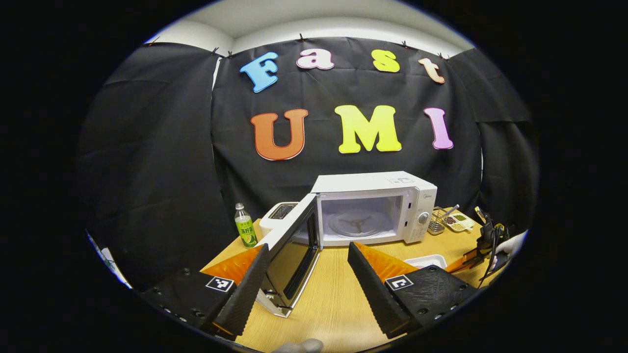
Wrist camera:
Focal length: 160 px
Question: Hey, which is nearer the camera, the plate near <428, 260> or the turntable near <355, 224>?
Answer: The plate

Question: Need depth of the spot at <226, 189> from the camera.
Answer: 0.778 m

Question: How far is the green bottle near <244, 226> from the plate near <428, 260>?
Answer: 0.605 m

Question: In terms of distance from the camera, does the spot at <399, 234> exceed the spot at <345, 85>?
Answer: No

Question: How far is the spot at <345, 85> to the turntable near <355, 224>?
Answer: 0.788 m

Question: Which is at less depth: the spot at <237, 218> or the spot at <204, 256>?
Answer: The spot at <237, 218>

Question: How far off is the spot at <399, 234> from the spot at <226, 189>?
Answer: 0.853 m

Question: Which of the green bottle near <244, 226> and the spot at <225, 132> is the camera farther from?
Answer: The spot at <225, 132>

